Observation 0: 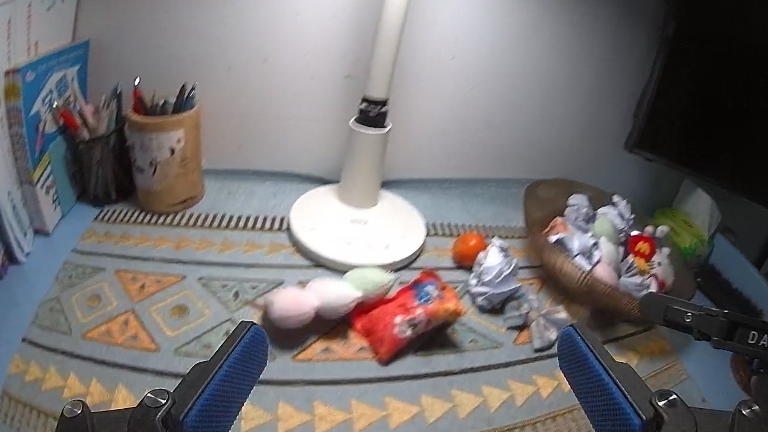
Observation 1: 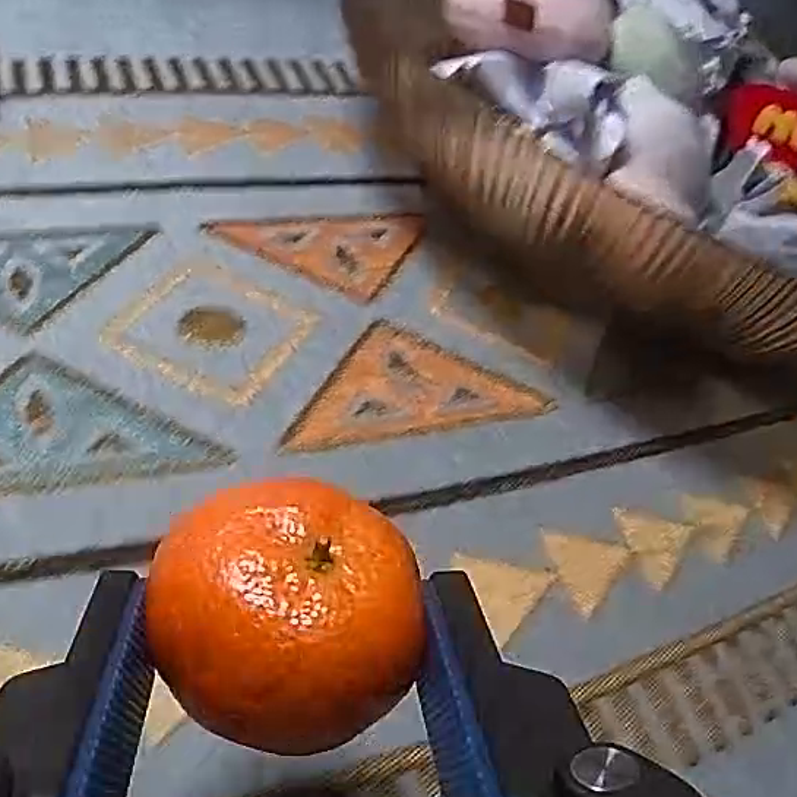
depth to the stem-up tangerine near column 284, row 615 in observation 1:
10 cm
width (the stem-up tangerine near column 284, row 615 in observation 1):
3 cm
